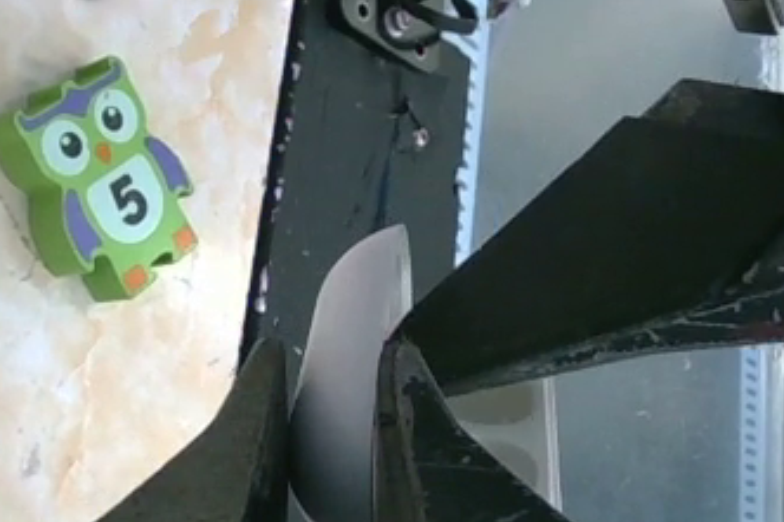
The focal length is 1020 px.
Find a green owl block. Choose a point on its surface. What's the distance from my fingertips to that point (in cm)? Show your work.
Where the fingertips would meet: at (340, 369), depth ≈ 14.9 cm
Green owl block: at (105, 178), depth ≈ 32.5 cm
Ahead = object depth - fingertip depth = 32.5 - 14.9 = 17.6 cm
Right of the fingertips ≈ -7.5 cm
Down from the fingertips ≈ -3.8 cm
Distance = sqrt(ahead^2 + right^2 + down^2) = sqrt(17.6^2 + (-7.5)^2 + (-3.8)^2) = 19.5 cm
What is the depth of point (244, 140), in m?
0.400
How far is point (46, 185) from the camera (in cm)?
31.5
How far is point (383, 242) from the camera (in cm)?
15.9
